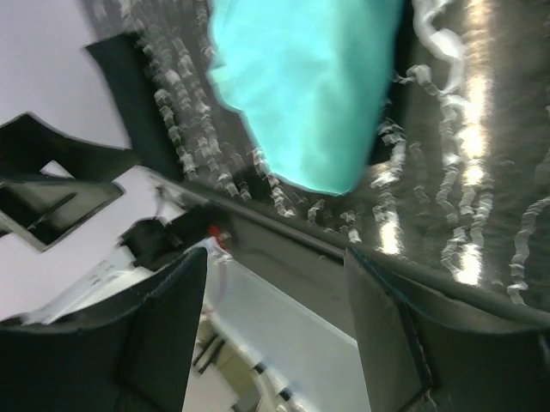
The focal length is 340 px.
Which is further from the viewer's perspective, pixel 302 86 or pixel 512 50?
pixel 302 86

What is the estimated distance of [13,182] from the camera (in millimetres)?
263

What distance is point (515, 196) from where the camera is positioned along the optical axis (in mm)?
200

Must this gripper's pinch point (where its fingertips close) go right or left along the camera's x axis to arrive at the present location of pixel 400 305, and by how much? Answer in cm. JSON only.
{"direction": "right", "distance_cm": 3.2}

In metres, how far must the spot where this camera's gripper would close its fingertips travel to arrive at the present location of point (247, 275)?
0.527

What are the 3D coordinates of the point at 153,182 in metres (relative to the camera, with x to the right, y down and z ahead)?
(-0.326, -0.071, 0.875)

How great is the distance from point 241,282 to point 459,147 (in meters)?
0.573

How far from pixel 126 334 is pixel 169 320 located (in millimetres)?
28

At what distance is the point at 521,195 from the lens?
0.197 meters

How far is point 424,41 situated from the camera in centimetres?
19.9

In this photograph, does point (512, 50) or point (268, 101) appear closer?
point (512, 50)

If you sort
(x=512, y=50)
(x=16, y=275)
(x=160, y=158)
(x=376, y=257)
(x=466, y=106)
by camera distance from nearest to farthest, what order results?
(x=512, y=50), (x=466, y=106), (x=376, y=257), (x=160, y=158), (x=16, y=275)

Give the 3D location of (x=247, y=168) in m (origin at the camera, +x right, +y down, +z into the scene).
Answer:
(-0.041, -0.055, 0.450)

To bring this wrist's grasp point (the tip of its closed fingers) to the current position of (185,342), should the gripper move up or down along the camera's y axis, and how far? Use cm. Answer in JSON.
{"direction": "down", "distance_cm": 2.5}

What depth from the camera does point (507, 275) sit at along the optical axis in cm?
22.8

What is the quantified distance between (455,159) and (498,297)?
11.0 cm

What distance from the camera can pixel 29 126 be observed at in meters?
0.328

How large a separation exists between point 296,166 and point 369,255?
0.488 ft

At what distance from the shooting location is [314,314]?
50.0 cm

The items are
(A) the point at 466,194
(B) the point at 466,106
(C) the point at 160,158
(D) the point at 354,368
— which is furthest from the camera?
(C) the point at 160,158

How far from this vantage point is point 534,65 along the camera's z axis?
164 mm

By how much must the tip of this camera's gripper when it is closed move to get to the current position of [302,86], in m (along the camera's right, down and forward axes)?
(0.017, -0.098, 0.066)

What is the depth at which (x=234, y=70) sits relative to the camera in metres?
0.274

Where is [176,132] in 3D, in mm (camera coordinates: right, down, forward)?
(-180, -136, 592)

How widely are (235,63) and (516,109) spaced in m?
0.196

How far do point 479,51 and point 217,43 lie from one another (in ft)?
0.639
